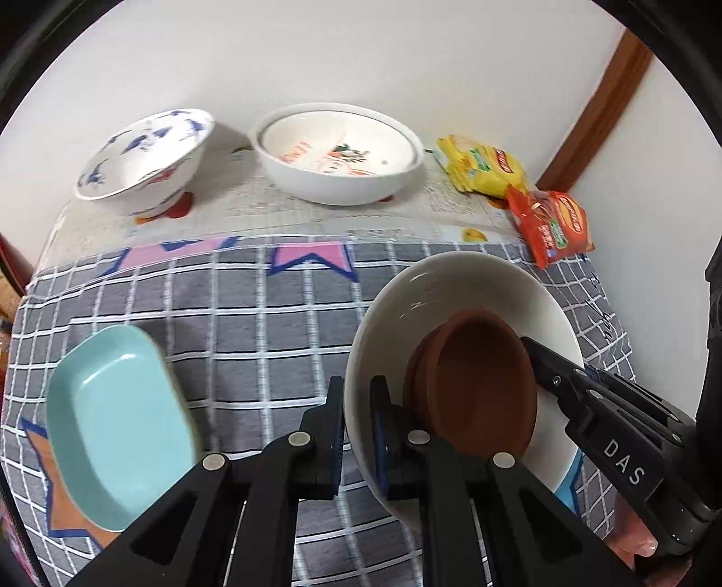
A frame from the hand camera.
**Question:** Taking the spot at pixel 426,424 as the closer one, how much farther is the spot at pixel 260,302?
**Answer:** 13.3 centimeters.

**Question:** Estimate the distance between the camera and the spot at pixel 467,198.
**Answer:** 35.8 centimeters.

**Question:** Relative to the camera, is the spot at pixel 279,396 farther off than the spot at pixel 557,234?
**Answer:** No.

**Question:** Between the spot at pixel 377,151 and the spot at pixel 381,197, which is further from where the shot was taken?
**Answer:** The spot at pixel 377,151.

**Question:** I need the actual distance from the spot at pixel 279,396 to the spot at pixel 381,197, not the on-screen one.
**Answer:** 21.8 centimeters.

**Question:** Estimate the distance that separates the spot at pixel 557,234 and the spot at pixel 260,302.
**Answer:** 37.5 centimeters.

